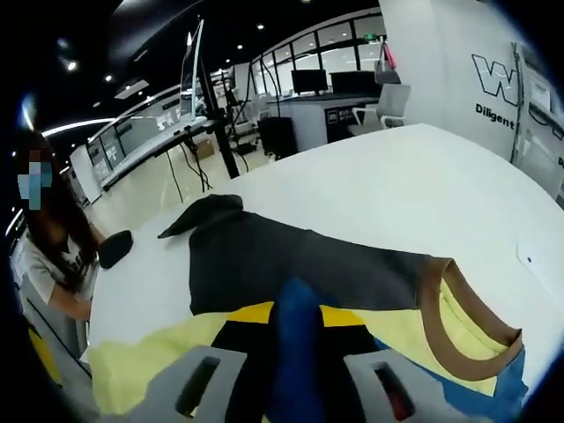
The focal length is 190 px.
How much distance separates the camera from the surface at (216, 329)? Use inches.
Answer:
4.7
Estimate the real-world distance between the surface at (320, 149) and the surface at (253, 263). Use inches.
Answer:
12.7
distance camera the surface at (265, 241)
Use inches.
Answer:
7.8
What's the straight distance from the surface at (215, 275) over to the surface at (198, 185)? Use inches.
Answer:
97.1
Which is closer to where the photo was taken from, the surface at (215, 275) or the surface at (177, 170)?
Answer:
surface at (215, 275)
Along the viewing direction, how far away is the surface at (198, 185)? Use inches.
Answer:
89.0
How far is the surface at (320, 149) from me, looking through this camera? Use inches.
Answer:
15.8
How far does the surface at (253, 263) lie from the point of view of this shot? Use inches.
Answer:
6.9
